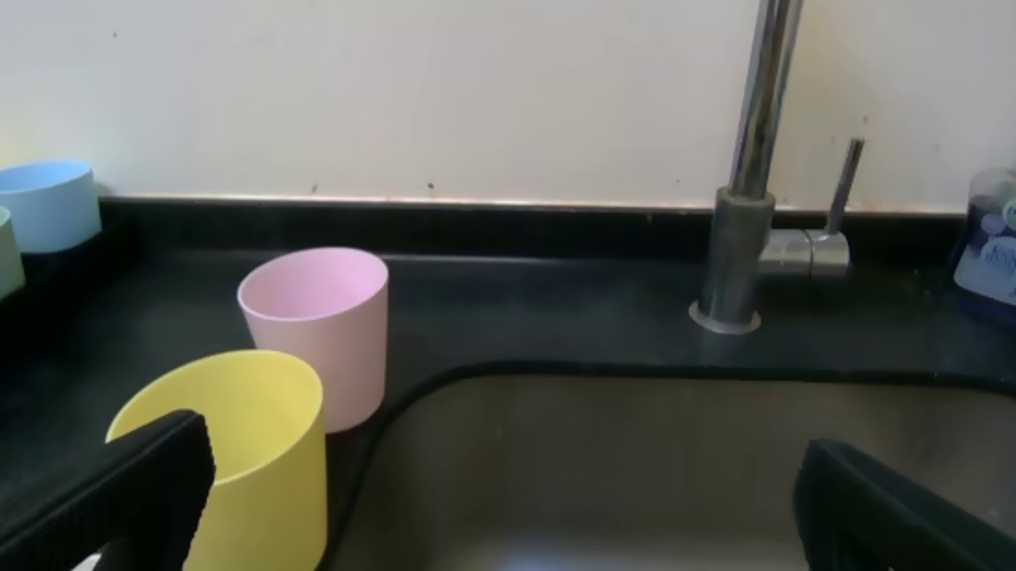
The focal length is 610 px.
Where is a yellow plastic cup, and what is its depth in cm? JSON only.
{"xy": [254, 387], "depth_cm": 26.1}
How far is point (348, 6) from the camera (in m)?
0.453
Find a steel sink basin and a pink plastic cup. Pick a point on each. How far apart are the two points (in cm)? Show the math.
Steel sink basin: pixel (540, 472), depth ≈ 33.8 cm
Pink plastic cup: pixel (314, 292), depth ≈ 34.3 cm
Difference in the image plane ≈ 16.2 cm
Depth difference = 34.3 - 33.8 = 0.5 cm
Total distance = sqrt(difference in the image plane^2 + depth difference^2) = sqrt(16.2^2 + 0.5^2) = 16.2 cm
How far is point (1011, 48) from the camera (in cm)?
45.3
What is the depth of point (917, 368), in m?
0.383
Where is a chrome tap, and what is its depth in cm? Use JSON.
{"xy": [750, 250], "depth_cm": 39.5}
